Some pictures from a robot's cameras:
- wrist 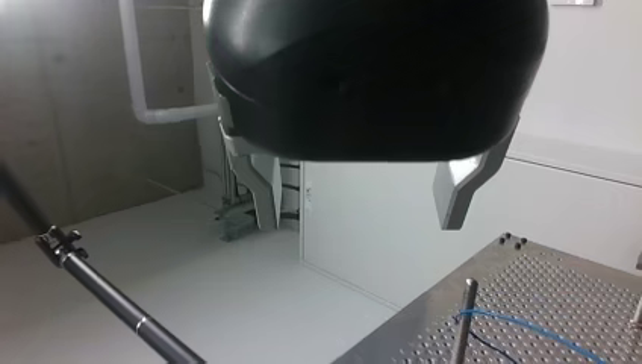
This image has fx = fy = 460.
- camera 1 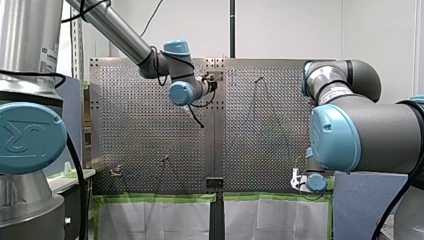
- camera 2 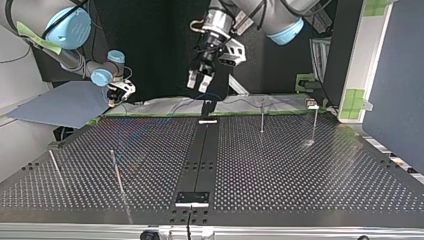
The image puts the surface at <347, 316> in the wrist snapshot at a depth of 1.73 m.
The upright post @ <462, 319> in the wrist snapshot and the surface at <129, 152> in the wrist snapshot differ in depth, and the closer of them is the upright post @ <462, 319> in the wrist snapshot.
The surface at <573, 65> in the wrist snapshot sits 1.29 m from the camera.
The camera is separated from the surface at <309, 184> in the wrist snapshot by 1.93 m.
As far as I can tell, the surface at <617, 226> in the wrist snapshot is 1.19 m from the camera.
